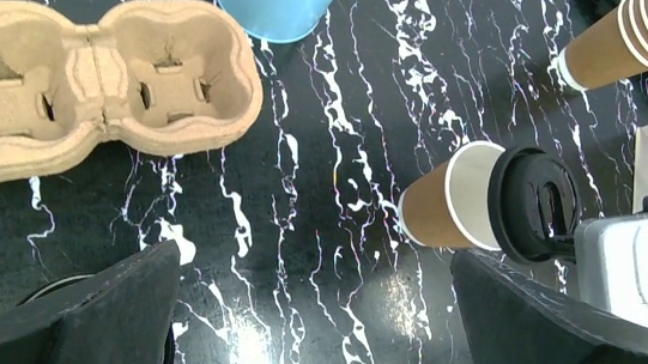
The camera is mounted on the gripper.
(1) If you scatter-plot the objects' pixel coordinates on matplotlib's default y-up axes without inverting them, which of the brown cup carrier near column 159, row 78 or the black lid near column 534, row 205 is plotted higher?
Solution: The black lid
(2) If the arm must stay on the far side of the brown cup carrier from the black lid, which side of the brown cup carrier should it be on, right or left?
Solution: Left
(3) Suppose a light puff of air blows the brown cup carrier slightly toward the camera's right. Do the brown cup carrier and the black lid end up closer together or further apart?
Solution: Closer together
